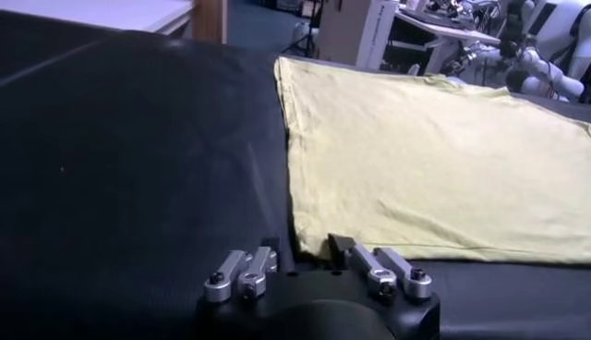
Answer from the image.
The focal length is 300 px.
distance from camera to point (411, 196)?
0.325 m
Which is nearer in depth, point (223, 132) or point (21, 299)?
point (21, 299)
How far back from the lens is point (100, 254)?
0.210 m
